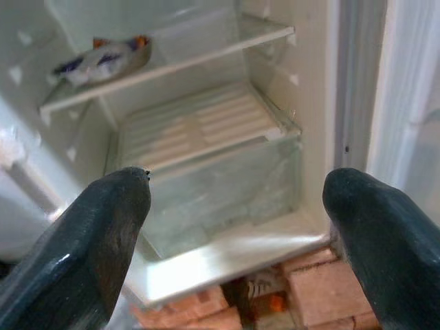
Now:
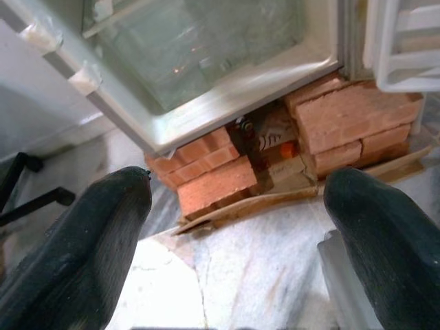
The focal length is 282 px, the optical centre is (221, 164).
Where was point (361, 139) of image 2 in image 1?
[353, 317]
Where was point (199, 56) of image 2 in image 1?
[204, 216]
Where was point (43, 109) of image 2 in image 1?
[28, 219]
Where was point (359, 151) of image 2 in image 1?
[352, 328]
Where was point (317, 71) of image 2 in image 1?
[312, 245]
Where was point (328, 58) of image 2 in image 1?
[322, 234]
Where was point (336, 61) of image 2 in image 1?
[329, 238]
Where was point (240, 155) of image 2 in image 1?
[230, 306]
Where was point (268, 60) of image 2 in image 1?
[266, 222]
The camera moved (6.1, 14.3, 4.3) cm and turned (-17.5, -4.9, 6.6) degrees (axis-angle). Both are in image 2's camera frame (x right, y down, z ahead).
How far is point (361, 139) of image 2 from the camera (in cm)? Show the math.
In image 1: (353, 317)
Lens distortion: small
Without the rotation = (353, 317) rotated by (17.5, 4.9, -6.6) degrees = (380, 207)
Shift in y = 207 - 139 = 68 px
Pixels from centre = 207 - 164 = 43 px
Depth = (focal length * move down - pixels from centre * move ahead) / shift = (282 * 14.3 - 43 * 4.3) / 68 = (4032.6 - 184.9) / 68 = 3847.7 / 68 = 56.6 cm
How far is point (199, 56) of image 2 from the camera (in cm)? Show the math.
In image 1: (204, 216)
Lens distortion: small
Without the rotation = (204, 216) rotated by (17.5, 4.9, -6.6) degrees = (229, 129)
Shift in y = 129 - 56 = 73 px
Pixels from centre = 129 - 164 = -35 px
Depth = (focal length * move down - pixels from centre * move ahead) / shift = (282 * 14.3 - (-35) * 4.3) / 73 = (4032.6 - (-150.5)) / 73 = 4183.1 / 73 = 57.3 cm
